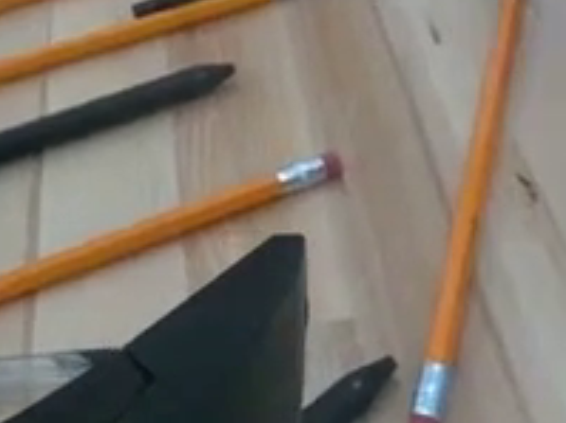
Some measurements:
### Is point (x=69, y=44) nearer the camera than point (x=348, y=239) is? Return a boolean.
False

### From where this photo was taken, how far away is point (x=46, y=256)?
Close to 27.6 centimetres.

### please estimate depth for point (x=413, y=194)
27.0 centimetres, roughly.

### What's the distance to point (x=410, y=106) from the camera position?
It's roughly 29.3 centimetres from the lens.

### Along the viewing direction, how far away is point (x=55, y=259)?
Estimated at 27.3 centimetres.

### Measure the straight-line distance from point (x=55, y=259) to point (x=348, y=239).
approx 8.4 centimetres

### Measure the straight-line distance from point (x=410, y=106) to point (x=100, y=194).
That's roughly 10.1 centimetres.

